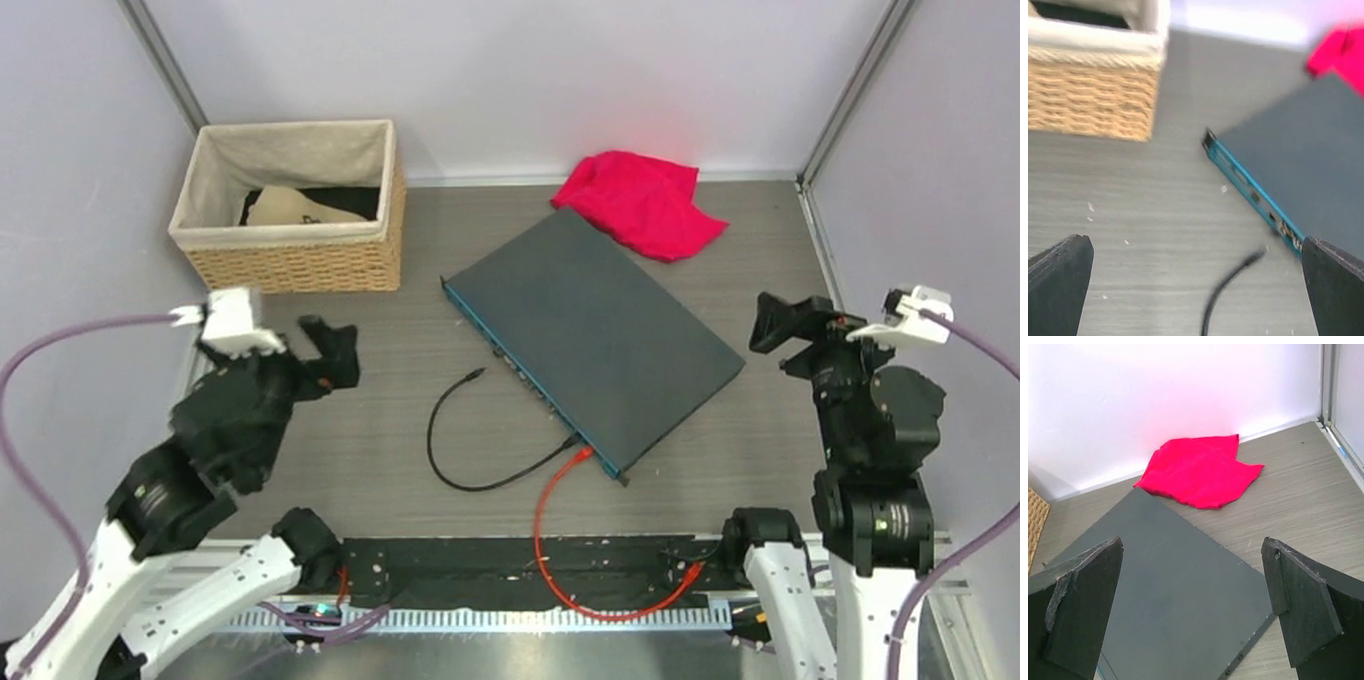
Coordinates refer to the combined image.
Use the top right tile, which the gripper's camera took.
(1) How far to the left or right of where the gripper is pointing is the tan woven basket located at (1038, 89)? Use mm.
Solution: Left by 192 mm.
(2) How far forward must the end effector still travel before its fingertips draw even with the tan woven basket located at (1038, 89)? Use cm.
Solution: 29.6 cm.
